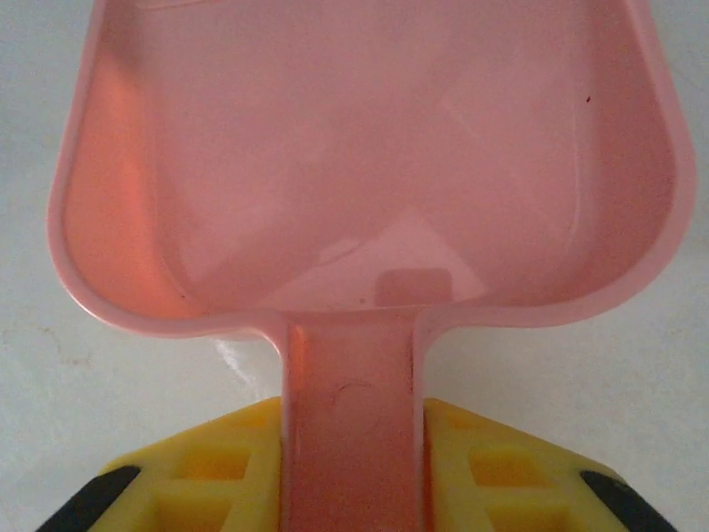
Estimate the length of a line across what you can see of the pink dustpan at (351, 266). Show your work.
Physical size ≈ 12.1 cm
Edges: (55, 266), (663, 266)
Apparent size = 663 − 55 = 608 px
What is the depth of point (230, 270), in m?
0.119
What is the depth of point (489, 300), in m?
0.112
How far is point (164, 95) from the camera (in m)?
0.131
